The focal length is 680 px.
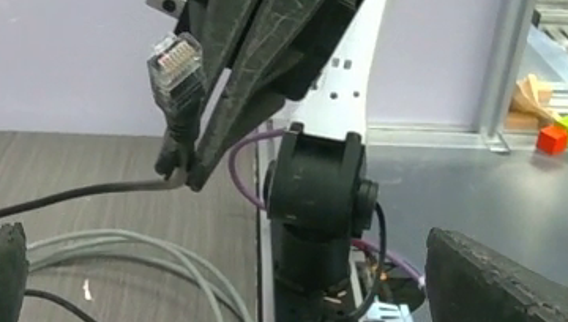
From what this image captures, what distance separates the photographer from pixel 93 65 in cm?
81.7

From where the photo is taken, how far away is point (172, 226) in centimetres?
68.2

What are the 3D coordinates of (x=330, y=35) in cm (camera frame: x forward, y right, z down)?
(26.8, 1.7, -4.9)

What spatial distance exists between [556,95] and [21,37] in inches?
29.16

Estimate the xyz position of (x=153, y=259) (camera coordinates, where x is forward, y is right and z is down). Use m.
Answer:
(0.634, -0.123, 0.092)

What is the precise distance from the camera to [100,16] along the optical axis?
0.788 meters

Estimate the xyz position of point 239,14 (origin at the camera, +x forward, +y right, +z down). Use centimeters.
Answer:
(22.3, -1.5, -4.8)

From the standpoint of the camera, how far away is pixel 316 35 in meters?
0.264

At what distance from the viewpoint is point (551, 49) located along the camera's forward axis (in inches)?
46.61

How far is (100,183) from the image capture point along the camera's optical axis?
74.2 cm

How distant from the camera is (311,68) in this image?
10.79 inches

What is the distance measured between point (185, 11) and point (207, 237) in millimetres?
432

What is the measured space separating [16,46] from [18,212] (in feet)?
0.750

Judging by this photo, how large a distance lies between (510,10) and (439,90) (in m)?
0.127

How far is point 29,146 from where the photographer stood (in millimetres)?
799

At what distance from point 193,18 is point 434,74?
0.648 meters

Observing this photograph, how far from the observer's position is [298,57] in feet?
0.874

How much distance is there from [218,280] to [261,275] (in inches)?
1.58
